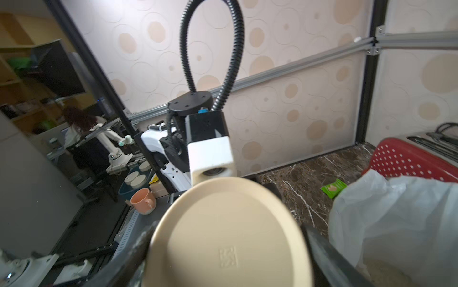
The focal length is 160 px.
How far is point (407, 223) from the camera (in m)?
0.293
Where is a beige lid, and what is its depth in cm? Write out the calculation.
Location: (193, 254)
Edges: (154, 232), (301, 232)
Size in the image = 301 - 154 = 147 px
Physical size ≈ 7.5 cm
Distance = focal length × physical size / size in the image = 160 × 7.5 / 147 = 8.2 cm
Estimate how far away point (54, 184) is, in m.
2.063
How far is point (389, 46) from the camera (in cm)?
58.4
